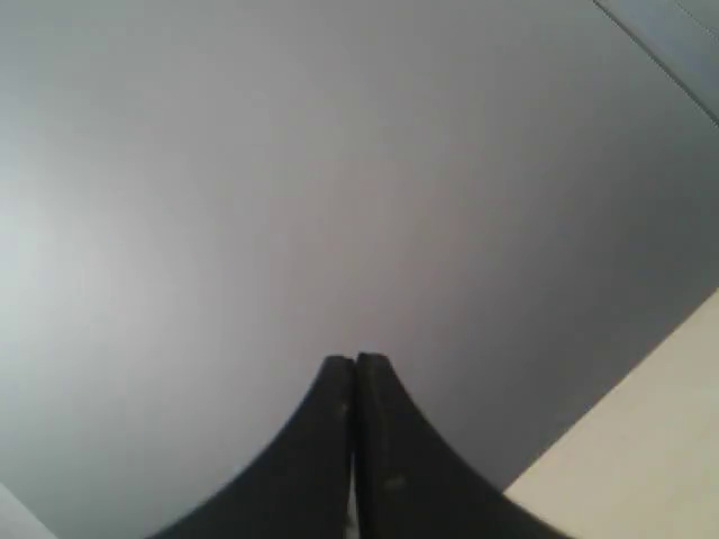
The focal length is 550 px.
Input: What's the distance from my viewpoint to the grey wall at x=338, y=168 (inches)? Leave out the unit.
Output: 34.1
Input: What's the distance from my viewpoint to pixel x=448, y=170 (inches)? Leave out the unit.
Output: 33.4
Input: What's the distance from my viewpoint to pixel x=25, y=301 (inches)? Leave out the unit.
Output: 36.4
Input: What's the distance from my viewpoint to pixel x=264, y=432 (inches)? Leave out the unit.
Output: 35.5
Input: What's the distance from my viewpoint to pixel x=420, y=177 (inches)? Leave out the unit.
Output: 33.6
Input: What's the distance from my viewpoint to pixel x=242, y=36 (inches)? Leave out the unit.
Output: 34.4
Input: How far does the camera sit from pixel x=396, y=255 (inches)? Leave out the unit.
Output: 34.0
